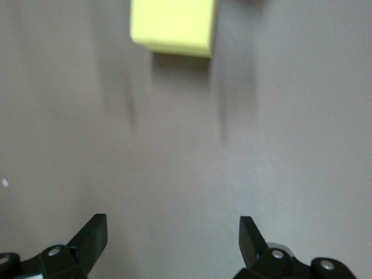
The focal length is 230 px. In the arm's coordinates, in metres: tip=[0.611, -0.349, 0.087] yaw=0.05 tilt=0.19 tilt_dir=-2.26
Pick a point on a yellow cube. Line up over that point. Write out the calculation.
Yellow cube: pixel (173, 26)
Going straight down, the gripper lands at: (189, 178)
Offset right in the image ≈ -0.003 m
Offset up in the image ≈ 0.142 m
Image right, in the arm's axes = (cos(yaw), sin(yaw)) = (cos(0.05), sin(0.05)) = (0.999, 0.050)
Image up, in the arm's axes = (-sin(yaw), cos(yaw)) = (-0.050, 0.999)
Move = offset right × image right + offset up × image up = -0.003 × (0.999, 0.050) + 0.142 × (-0.050, 0.999) = (-0.010, 0.142) m
Target = tip + move = (0.611, -0.349) + (-0.010, 0.142) = (0.601, -0.207) m
Length of the move = √((-0.010)² + 0.142²) = 0.142 m
Lined up before the move (within 0.02 m)? 0.142 ≥ 0.02, so no
